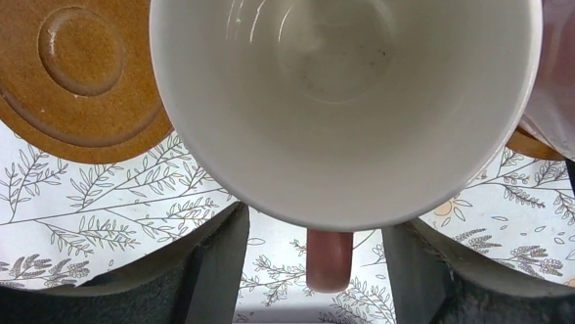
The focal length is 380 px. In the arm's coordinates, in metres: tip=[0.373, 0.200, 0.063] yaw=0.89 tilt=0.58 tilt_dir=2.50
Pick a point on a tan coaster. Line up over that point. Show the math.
Tan coaster: pixel (81, 99)
Going straight down, the gripper lands at: (314, 210)
Gap right in the image ≈ -0.116 m
Gap up in the image ≈ 0.038 m
Image right, in the arm's axes = (cos(yaw), sin(yaw)) = (cos(0.89), sin(0.89)) = (0.629, 0.777)
Image up, in the arm's axes = (-sin(yaw), cos(yaw)) = (-0.777, 0.629)
Move = gap right × image right + gap up × image up = -0.116 × (0.629, 0.777) + 0.038 × (-0.777, 0.629) = (-0.102, -0.066) m
Goal = tip + move = (0.373, 0.200) + (-0.102, -0.066) = (0.271, 0.134) m
Length of the move = √((-0.102)² + (-0.066)²) = 0.121 m
Lined up before the move (within 0.02 m)? 0.121 ≥ 0.02, so no
